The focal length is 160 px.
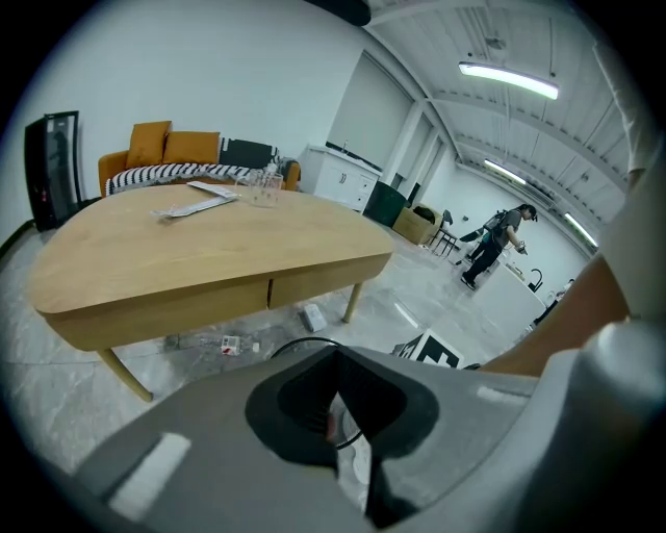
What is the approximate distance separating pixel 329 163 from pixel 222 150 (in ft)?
3.809

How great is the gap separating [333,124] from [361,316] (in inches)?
99.48

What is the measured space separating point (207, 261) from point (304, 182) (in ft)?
6.614

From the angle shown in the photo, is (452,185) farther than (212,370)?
Yes

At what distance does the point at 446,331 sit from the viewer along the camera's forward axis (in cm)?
95.9

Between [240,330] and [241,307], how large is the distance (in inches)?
15.04

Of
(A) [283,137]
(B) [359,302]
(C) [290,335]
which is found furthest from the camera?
(A) [283,137]

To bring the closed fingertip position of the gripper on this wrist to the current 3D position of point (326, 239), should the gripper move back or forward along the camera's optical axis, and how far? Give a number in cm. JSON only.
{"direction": "forward", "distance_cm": 23.9}

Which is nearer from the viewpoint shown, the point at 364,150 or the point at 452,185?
the point at 364,150

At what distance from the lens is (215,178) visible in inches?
36.86

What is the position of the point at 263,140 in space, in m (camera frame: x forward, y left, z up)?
(1.398, 0.822, 1.468)

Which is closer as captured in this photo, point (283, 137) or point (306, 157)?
point (283, 137)

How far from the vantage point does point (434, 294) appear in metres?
1.347

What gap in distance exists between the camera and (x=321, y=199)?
69.1cm

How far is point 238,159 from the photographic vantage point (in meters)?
1.312

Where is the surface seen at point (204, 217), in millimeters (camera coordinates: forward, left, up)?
(258, 269, 107)

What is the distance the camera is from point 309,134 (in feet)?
5.329

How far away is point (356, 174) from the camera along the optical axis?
73.54 inches

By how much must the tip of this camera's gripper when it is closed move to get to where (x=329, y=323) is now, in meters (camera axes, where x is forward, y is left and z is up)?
(0.614, 0.041, -0.202)

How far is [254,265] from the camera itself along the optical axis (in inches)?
8.08

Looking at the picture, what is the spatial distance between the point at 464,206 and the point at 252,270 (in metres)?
6.018

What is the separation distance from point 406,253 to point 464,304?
932 mm

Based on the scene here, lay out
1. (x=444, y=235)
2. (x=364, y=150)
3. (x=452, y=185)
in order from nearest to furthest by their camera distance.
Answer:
(x=364, y=150), (x=444, y=235), (x=452, y=185)

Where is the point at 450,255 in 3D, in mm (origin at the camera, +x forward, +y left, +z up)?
(3126, -2576, 313)

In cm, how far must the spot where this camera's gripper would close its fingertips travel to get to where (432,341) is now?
12.0

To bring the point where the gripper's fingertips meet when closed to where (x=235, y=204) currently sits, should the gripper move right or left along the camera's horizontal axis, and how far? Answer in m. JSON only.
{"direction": "left", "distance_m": 0.268}

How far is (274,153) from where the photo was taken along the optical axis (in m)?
1.511
